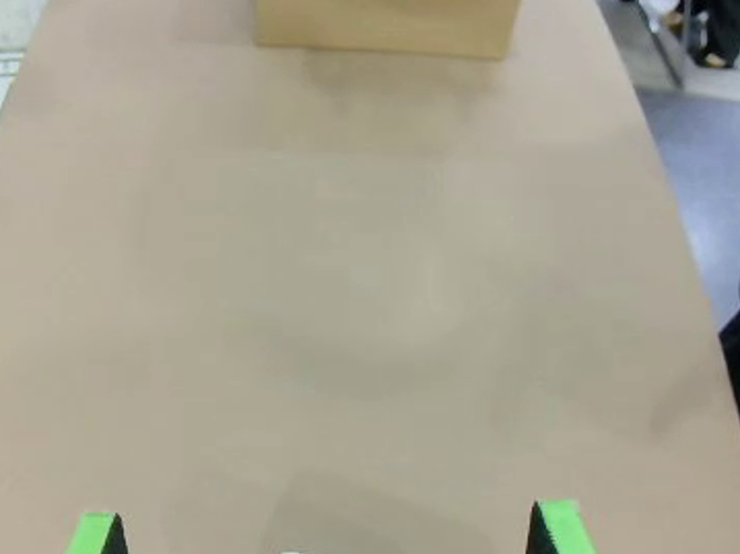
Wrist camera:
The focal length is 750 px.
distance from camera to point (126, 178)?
22.8 inches.
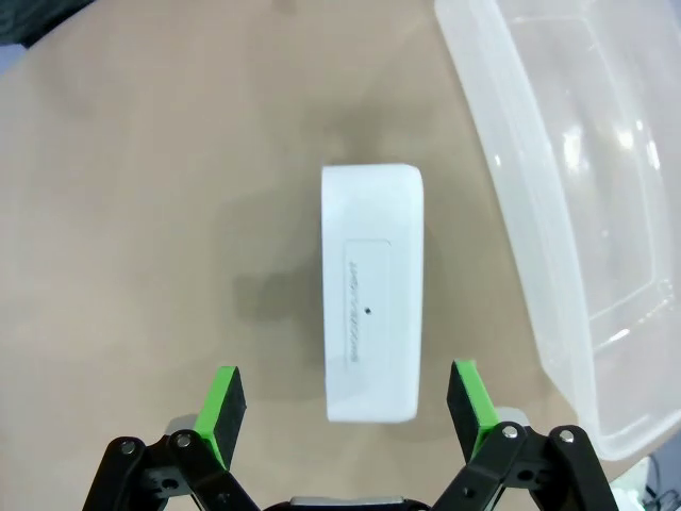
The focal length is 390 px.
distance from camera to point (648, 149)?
9.7 inches.
